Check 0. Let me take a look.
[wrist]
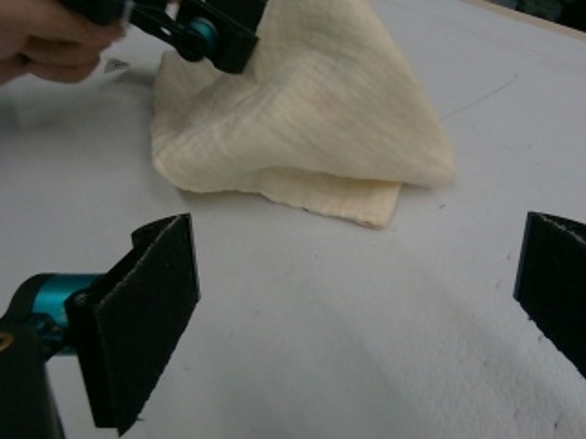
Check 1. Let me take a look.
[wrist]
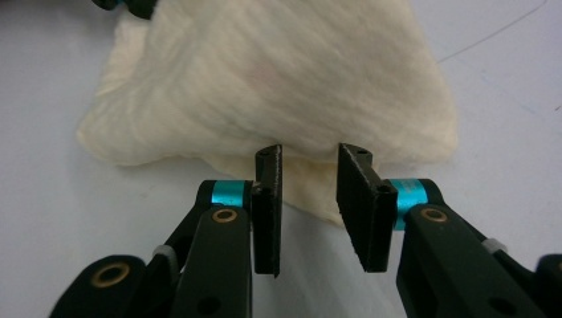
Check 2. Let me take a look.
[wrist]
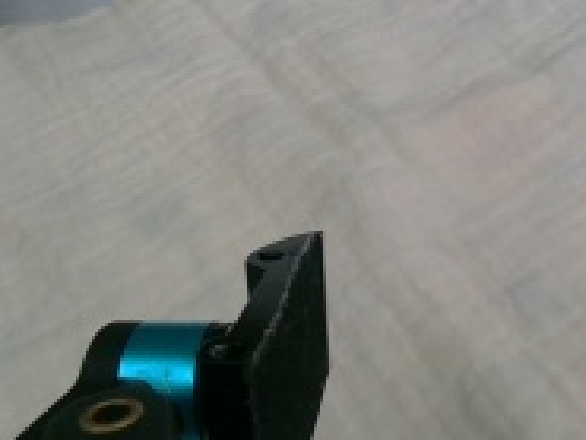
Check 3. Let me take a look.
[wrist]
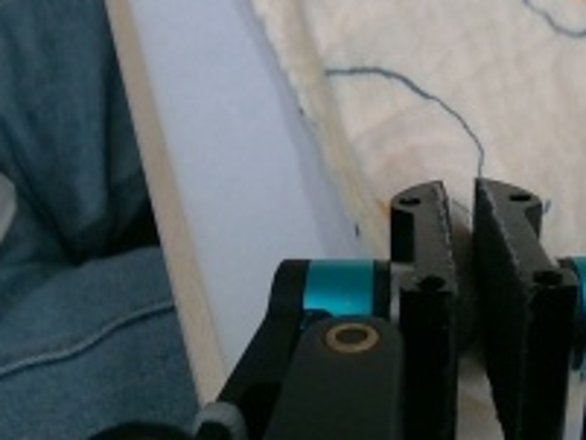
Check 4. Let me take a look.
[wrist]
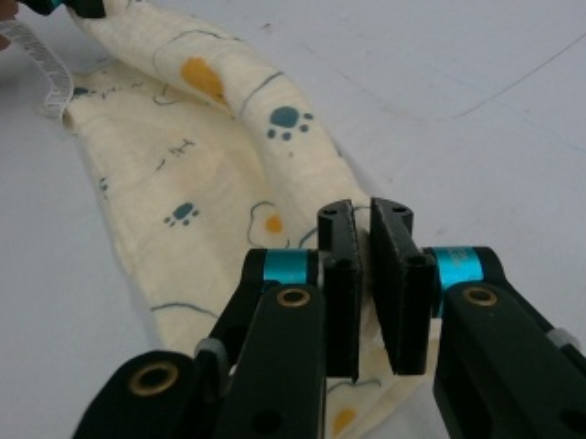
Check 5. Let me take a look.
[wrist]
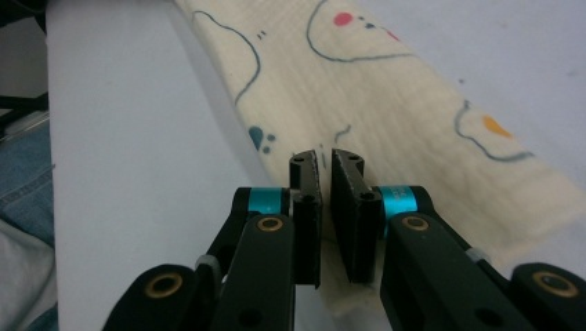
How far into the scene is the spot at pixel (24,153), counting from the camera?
I'd say 29.4 centimeters.
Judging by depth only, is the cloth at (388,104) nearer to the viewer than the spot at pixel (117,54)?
yes
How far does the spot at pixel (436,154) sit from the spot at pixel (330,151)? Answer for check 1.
About 4.5 centimeters apart.
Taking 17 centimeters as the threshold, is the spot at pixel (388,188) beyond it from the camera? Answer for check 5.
no
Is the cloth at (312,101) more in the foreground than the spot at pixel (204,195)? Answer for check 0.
yes
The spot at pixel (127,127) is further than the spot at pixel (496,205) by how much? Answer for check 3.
It's 22.9 centimeters deeper.
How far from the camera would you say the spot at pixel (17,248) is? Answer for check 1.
About 11.5 centimeters.
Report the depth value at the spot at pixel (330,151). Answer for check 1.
Estimated at 10.5 centimeters.
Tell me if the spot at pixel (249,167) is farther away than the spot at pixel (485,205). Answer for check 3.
yes
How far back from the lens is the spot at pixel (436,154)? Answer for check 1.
11.4 centimeters, roughly.
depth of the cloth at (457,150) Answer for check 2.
About 20.9 centimeters.
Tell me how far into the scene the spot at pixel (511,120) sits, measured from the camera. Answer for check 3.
12.2 centimeters, roughly.
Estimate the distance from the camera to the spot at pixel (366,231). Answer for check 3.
Its depth is about 11.1 centimeters.
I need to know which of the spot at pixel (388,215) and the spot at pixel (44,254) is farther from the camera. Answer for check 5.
The spot at pixel (44,254) is deeper.
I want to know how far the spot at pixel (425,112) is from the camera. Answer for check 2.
Roughly 22.3 centimeters from the viewpoint.
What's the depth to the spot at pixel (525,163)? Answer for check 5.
9.7 centimeters or so.
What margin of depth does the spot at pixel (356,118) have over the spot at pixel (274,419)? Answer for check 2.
The spot at pixel (356,118) sits 15.2 centimeters further back.
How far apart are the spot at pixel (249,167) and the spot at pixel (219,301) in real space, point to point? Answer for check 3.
approx 3.0 centimeters
